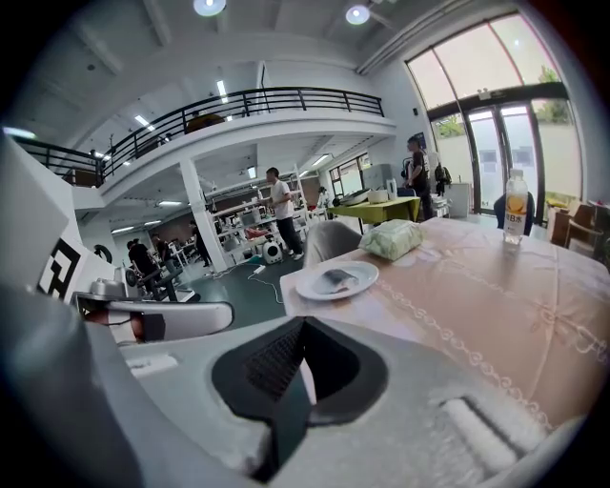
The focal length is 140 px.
Which is closer to the camera if you compare the surface at (421, 310) and the surface at (189, 287)?

The surface at (421, 310)

Which is closer to the camera if you compare the surface at (233, 171) and the surface at (283, 249)?

The surface at (283, 249)

What is the depth value of the surface at (266, 141)?

2.49 m

